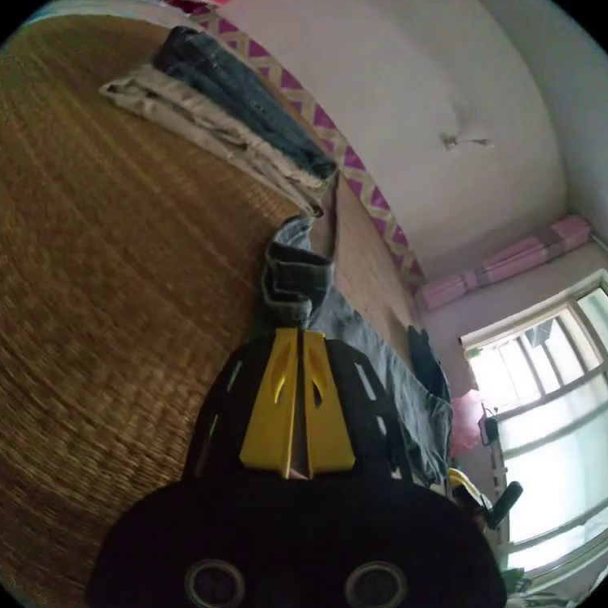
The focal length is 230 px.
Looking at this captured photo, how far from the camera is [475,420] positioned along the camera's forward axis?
1012 mm

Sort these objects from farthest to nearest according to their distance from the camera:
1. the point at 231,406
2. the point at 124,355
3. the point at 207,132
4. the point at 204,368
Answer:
the point at 207,132 → the point at 204,368 → the point at 124,355 → the point at 231,406

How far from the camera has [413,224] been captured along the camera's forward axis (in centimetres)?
197.7

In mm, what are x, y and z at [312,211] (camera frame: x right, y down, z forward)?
(16, -188, 442)

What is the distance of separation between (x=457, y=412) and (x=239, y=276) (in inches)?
58.58

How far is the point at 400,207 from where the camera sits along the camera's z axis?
189.3cm

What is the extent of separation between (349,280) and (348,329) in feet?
0.57

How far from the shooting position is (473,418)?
3.353ft

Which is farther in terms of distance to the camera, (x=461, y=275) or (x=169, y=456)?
(x=461, y=275)

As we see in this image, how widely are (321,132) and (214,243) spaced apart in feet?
6.30

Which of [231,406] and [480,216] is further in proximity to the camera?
[480,216]

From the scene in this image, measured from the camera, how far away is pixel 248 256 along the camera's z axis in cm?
23.5

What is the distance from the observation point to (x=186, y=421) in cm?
11.2

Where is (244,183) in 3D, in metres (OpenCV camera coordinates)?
(-0.082, -0.169, 0.289)

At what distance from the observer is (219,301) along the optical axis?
17.7 cm

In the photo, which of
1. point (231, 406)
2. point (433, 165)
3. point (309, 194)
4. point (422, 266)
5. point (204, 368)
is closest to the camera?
point (231, 406)

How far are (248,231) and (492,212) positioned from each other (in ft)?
8.62

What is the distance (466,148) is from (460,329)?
65.67 inches

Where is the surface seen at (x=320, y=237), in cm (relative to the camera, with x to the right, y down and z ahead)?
(3.7, -15.3, 51.4)

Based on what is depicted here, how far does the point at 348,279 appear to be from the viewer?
0.53m

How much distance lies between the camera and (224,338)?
16.5 centimetres

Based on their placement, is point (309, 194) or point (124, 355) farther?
point (309, 194)

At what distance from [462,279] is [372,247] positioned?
1.42 m
